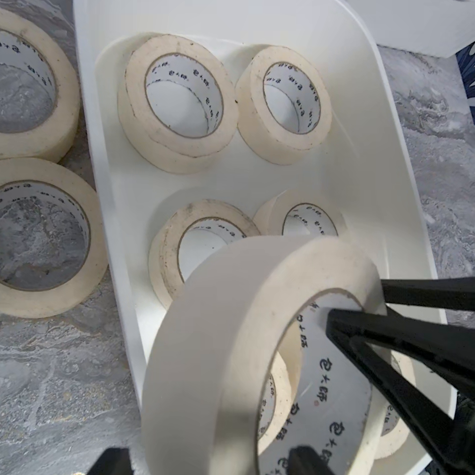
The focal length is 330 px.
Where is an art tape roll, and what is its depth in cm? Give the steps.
Position in the image: (168, 59)
Edges: (137, 151), (214, 56)
Span in pixels = √((214 - 137)² + (151 - 56)²) = 122 px
Actual span ≈ 12.0 cm
Distance from the camera = focal length × actual span / span in pixels = 330 × 12.0 / 122 = 32.5 cm
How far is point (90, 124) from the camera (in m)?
0.22
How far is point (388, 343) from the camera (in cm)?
14.6
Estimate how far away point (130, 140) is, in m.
0.32
